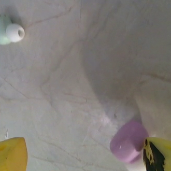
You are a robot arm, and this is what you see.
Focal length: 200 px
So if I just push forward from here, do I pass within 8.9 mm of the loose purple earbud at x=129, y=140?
No
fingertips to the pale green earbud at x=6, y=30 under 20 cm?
Yes
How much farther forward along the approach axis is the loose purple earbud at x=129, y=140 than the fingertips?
Still 5 mm.
